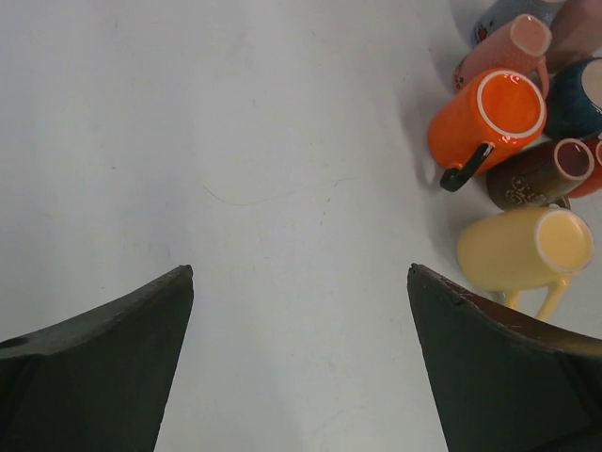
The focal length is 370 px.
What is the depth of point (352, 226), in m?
0.391
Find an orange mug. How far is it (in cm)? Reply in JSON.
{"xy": [496, 117], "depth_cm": 34.3}
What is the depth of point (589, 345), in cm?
6.9
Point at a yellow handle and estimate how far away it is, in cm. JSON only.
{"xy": [559, 286], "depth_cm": 31.5}
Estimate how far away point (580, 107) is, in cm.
39.2
